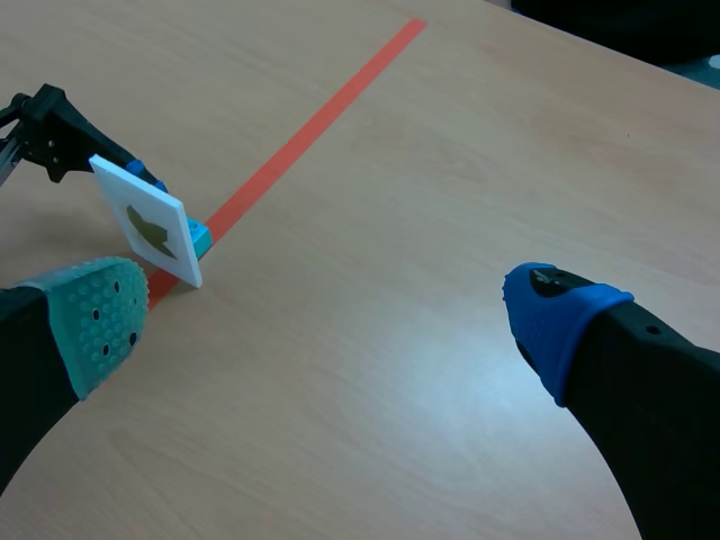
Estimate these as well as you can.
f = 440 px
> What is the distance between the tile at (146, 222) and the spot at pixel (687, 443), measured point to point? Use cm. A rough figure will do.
roughly 30 cm
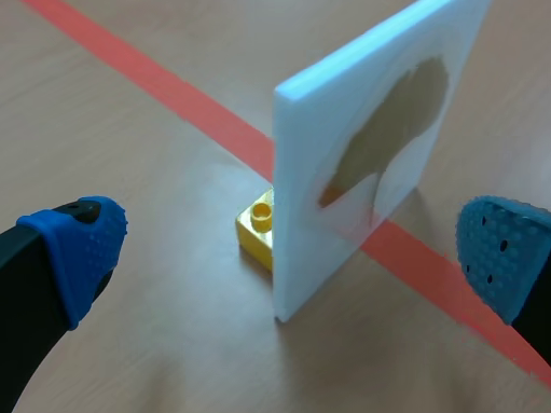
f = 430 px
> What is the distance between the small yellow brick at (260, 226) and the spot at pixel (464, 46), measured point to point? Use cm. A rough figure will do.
roughly 8 cm
